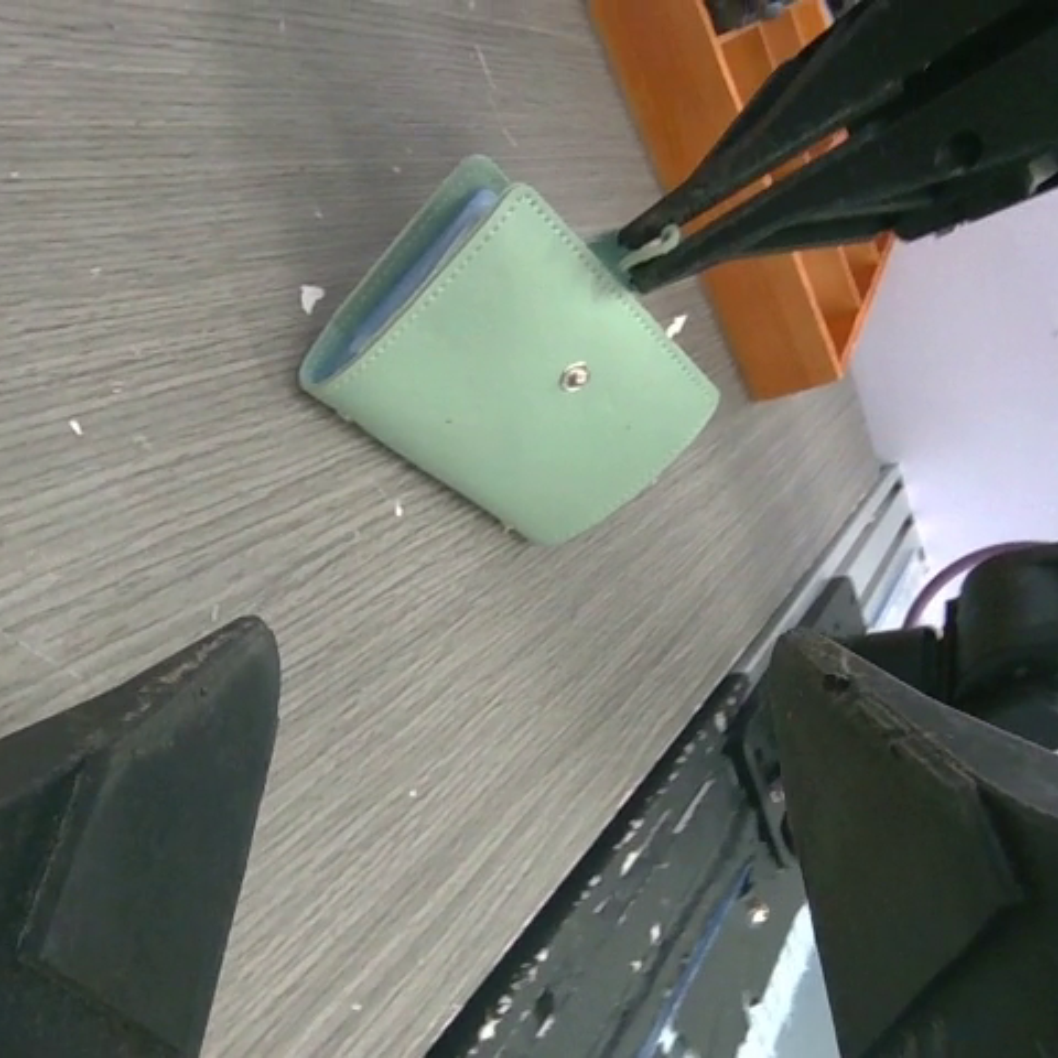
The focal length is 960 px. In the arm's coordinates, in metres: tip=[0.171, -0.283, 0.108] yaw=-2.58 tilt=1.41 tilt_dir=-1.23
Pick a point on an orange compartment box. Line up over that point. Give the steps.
Orange compartment box: at (787, 298)
Spot straight below the gripper: (164, 727)
Offset right in the picture ≈ 0.269 m
Offset up in the picture ≈ 0.258 m
Picture right, in the arm's axes = (cos(yaw), sin(yaw)) = (cos(-2.58), sin(-2.58)) = (-0.846, -0.533)
Picture up, in the arm's axes = (-sin(yaw), cos(yaw)) = (0.533, -0.846)
Move = offset right × picture right + offset up × picture up = 0.269 × (-0.846, -0.533) + 0.258 × (0.533, -0.846) = (-0.090, -0.362) m
Target = tip + move = (0.171, -0.283) + (-0.090, -0.362) = (0.081, -0.645) m
Length of the move = √((-0.090)² + (-0.362)²) = 0.373 m
Already lined up (within 0.02 m)? 0.373 ≥ 0.02, so no
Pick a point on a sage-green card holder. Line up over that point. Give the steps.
Sage-green card holder: at (494, 358)
Spot straight below the gripper: (164, 727)
Offset right in the picture ≈ 0.046 m
Offset up in the picture ≈ 0.099 m
Picture right, in the arm's axes = (cos(yaw), sin(yaw)) = (cos(-2.58), sin(-2.58)) = (-0.846, -0.533)
Picture up, in the arm's axes = (-sin(yaw), cos(yaw)) = (0.533, -0.846)
Move = offset right × picture right + offset up × picture up = 0.046 × (-0.846, -0.533) + 0.099 × (0.533, -0.846) = (0.014, -0.108) m
Target = tip + move = (0.171, -0.283) + (0.014, -0.108) = (0.185, -0.391) m
Length of the move = √(0.014² + (-0.108)²) = 0.109 m
Already lined up (within 0.02 m)? 0.109 ≥ 0.02, so no
